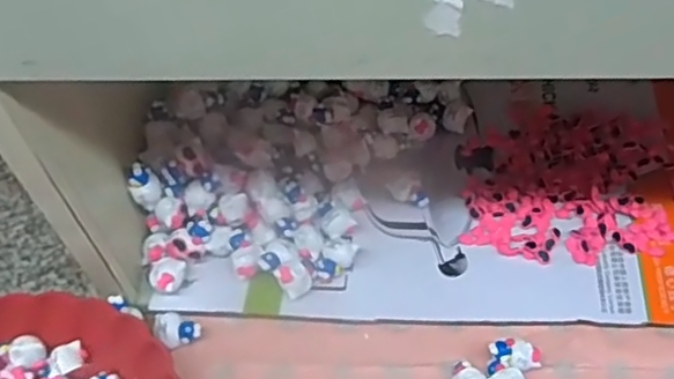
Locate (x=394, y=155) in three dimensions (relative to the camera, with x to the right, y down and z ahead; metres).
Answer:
(0.052, -0.027, 0.598)

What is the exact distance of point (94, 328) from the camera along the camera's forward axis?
50.5 centimetres

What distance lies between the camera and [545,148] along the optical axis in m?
0.587

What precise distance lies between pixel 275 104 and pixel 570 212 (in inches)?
9.92

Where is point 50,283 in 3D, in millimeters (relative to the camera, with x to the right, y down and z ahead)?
(-217, 77, 586)

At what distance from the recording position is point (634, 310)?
47.8 centimetres

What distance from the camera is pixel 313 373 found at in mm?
489

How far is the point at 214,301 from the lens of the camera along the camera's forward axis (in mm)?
529

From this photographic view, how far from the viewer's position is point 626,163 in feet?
1.861

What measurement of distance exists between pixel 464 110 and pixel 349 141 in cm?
11.0

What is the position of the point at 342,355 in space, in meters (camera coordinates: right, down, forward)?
(0.007, 0.118, 0.493)

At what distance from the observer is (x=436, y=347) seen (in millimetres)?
486

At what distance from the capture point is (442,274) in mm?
523

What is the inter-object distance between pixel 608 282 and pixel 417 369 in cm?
15.8

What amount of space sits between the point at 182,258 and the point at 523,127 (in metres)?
0.304

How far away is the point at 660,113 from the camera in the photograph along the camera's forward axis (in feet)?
1.948
